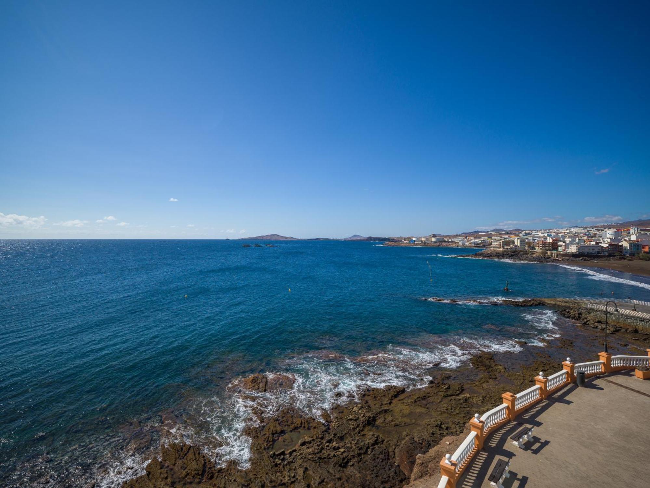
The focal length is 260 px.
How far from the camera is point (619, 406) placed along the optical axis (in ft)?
38.8

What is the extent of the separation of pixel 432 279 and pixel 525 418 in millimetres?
50173

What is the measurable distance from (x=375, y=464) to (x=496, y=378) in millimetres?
12003

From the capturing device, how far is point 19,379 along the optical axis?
717 inches

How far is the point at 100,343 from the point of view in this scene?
2391 centimetres

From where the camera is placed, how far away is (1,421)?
14.6 metres

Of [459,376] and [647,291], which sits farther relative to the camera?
[647,291]

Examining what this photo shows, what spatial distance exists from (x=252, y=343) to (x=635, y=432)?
953 inches

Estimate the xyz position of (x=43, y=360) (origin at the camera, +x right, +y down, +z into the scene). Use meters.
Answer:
(-22.59, 9.34, 20.81)

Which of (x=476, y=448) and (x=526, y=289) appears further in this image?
(x=526, y=289)

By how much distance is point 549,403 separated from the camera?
1222cm

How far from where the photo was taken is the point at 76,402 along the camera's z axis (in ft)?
53.3

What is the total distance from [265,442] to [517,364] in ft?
64.5

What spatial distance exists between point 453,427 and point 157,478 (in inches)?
554

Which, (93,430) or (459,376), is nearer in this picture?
(93,430)

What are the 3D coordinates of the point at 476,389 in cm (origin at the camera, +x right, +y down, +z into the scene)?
(998, 955, 1706)

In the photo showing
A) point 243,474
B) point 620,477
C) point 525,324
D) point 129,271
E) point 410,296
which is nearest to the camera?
point 620,477

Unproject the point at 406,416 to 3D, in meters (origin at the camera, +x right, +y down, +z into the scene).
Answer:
(4.52, 9.60, 14.47)

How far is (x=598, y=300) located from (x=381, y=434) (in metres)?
46.5

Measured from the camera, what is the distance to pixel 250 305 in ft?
122

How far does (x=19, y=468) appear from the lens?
11859mm

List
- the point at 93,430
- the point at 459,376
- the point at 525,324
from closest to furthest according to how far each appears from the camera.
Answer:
the point at 93,430
the point at 459,376
the point at 525,324

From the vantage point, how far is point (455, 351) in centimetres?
2284
